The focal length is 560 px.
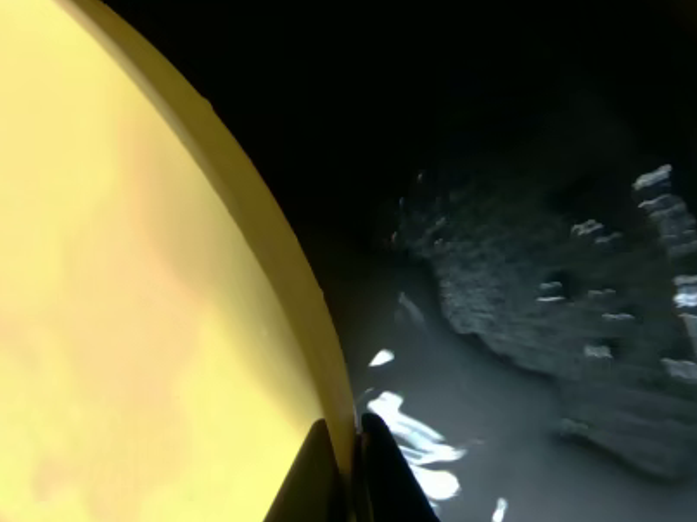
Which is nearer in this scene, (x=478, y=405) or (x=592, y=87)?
(x=592, y=87)

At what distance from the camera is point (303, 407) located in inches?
4.43

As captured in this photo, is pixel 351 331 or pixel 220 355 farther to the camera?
pixel 351 331

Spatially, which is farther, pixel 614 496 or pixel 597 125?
pixel 614 496

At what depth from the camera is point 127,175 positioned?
11.8 cm

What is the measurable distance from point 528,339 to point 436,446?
39 mm

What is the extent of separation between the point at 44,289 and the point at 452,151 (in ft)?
0.347

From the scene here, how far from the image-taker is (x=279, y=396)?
0.380 feet

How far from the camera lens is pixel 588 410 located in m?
0.142

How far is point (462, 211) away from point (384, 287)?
2.7 cm

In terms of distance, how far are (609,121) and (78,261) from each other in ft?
0.408

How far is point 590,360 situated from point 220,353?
88mm

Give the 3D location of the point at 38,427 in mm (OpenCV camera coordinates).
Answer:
(-85, 46, 151)

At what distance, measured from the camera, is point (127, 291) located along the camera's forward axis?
0.416ft

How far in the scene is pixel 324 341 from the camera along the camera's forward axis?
104mm

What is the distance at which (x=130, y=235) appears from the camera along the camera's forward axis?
0.399 feet

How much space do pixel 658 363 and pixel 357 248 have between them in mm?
77

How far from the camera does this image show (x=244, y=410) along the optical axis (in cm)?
12.1

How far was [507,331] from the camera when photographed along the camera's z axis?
139 millimetres

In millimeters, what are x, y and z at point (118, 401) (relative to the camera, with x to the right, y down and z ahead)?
(-57, 35, 137)

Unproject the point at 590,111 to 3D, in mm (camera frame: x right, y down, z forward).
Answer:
(52, -32, 122)
